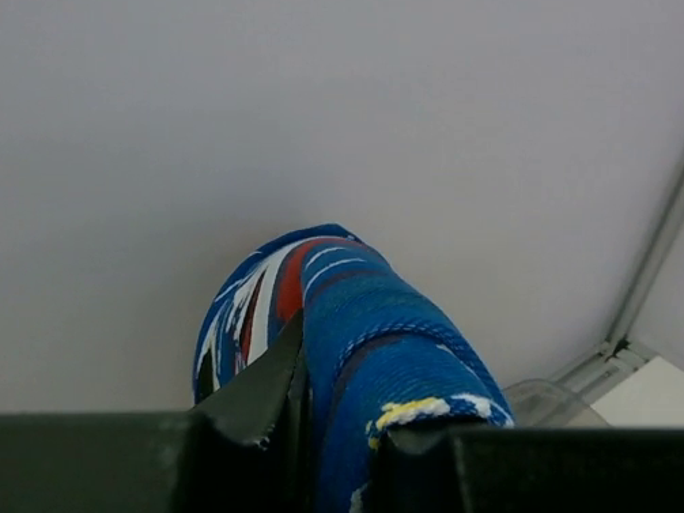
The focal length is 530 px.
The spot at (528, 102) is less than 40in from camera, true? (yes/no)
Yes
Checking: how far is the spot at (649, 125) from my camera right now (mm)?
Roughly 546mm
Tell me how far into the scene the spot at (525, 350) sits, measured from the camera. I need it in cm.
Roughly 65.1cm
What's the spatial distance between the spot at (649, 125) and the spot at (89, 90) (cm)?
Roughly 53.6cm
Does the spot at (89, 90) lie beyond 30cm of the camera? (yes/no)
No
